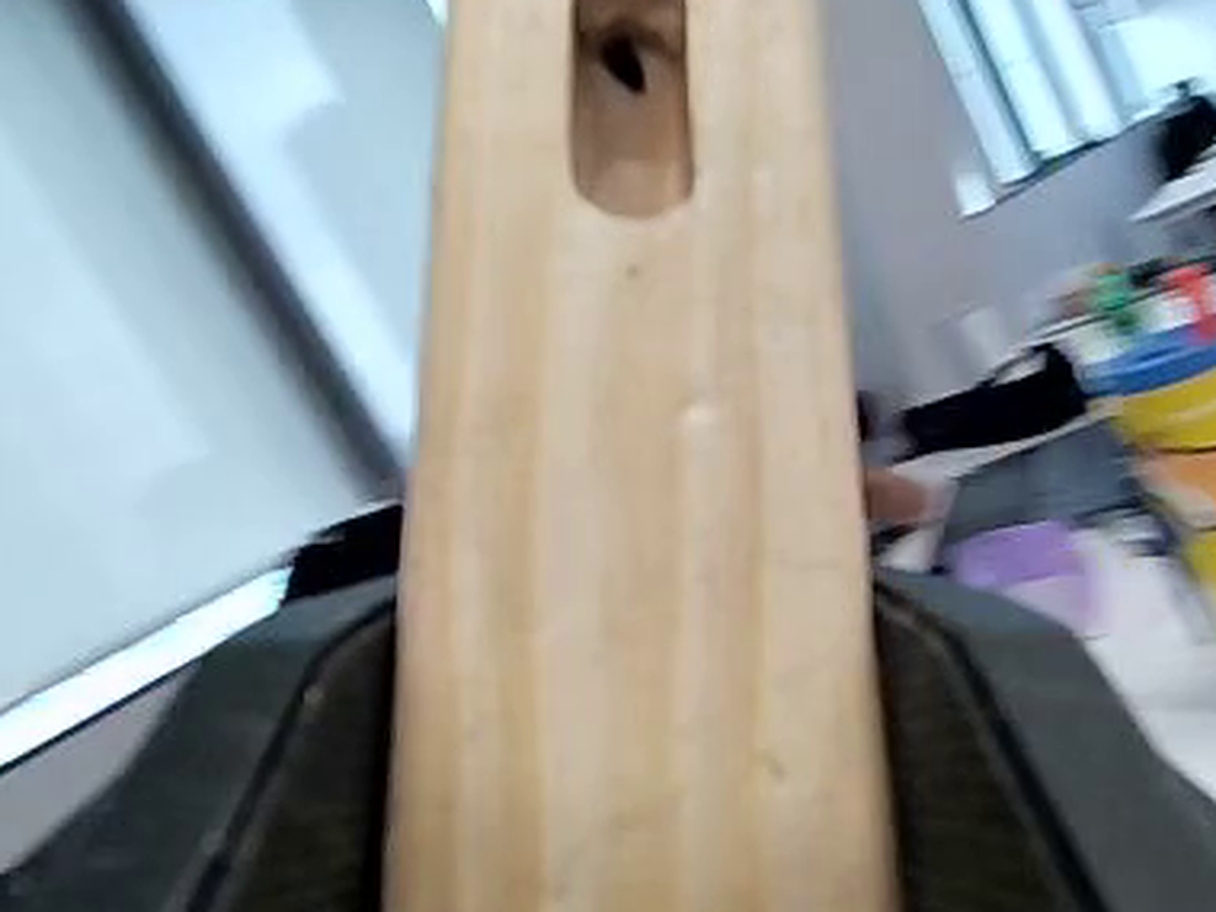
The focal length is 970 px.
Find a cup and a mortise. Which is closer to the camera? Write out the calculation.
Cup: at (1208, 408), depth: about 48.1 cm
Mortise: at (632, 100), depth: about 9.2 cm
Comparison: 9.2 < 48.1
Closer to the camera: mortise
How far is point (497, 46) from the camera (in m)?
0.090
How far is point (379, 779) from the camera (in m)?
0.078
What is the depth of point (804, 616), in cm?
7.7
